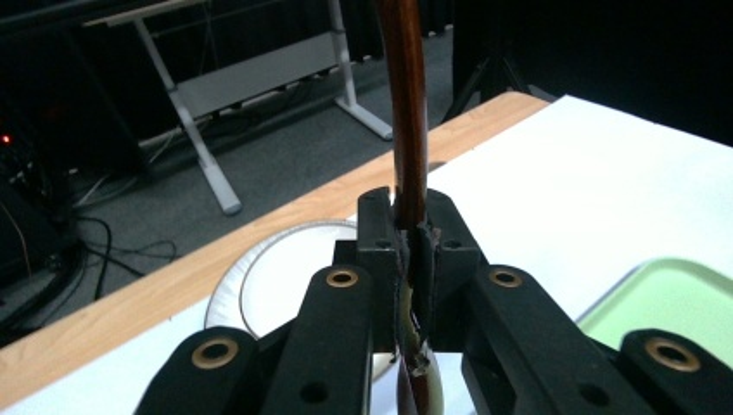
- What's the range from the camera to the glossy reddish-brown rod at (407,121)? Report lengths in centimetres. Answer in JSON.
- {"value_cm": 7.8}
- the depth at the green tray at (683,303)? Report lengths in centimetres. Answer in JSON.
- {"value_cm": 29.7}
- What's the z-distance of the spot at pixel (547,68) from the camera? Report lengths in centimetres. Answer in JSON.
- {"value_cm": 127.9}
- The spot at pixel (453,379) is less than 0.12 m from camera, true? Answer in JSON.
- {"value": false}
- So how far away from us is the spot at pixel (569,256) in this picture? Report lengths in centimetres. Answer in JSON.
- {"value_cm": 34.7}
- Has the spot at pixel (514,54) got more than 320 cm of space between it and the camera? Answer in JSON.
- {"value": false}
